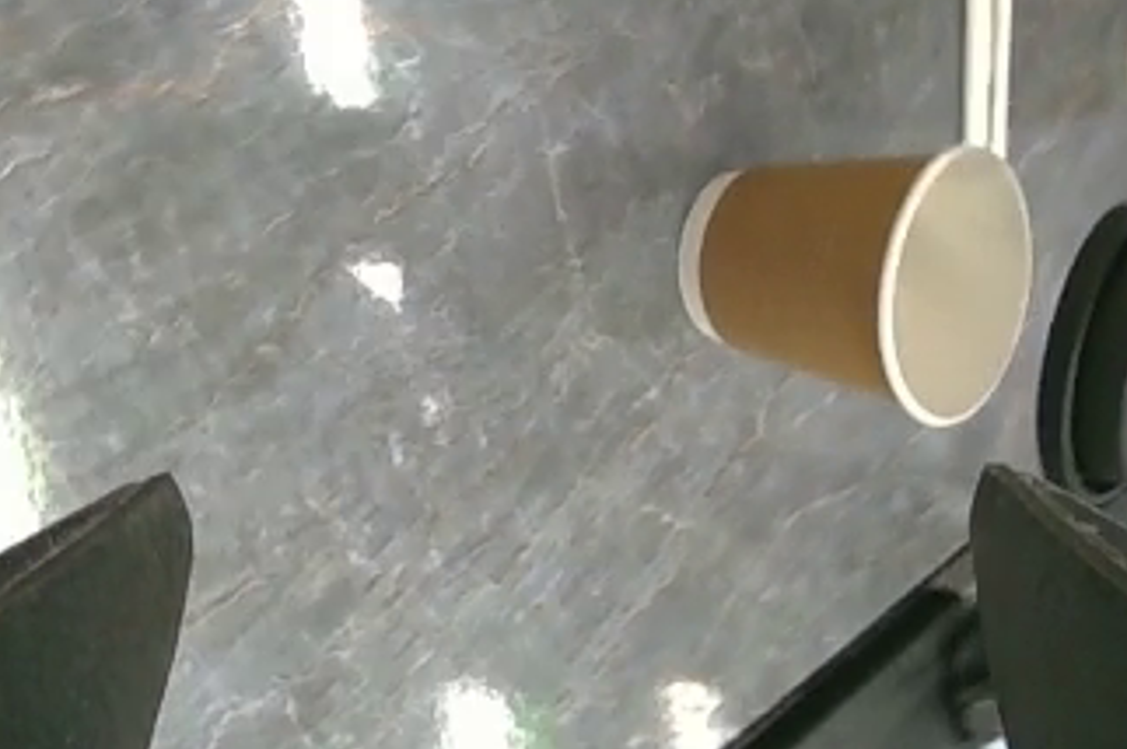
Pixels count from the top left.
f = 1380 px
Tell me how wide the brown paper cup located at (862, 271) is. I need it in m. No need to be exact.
0.07
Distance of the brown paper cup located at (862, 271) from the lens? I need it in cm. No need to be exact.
41
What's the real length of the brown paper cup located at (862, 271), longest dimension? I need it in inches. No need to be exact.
5
